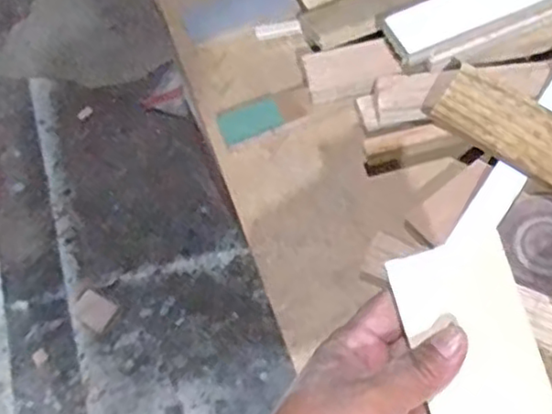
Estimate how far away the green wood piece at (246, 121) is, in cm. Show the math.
Endpoints: (219, 132), (279, 109)
Physical span ≈ 5.4 cm
Apparent span = √((279 - 219)² + (132 - 109)²) = 64 px
Focal length ≈ 680 px
Distance from the camera = focal length · physical span / apparent span = 680 · 5.4 / 64 = 57.4 cm
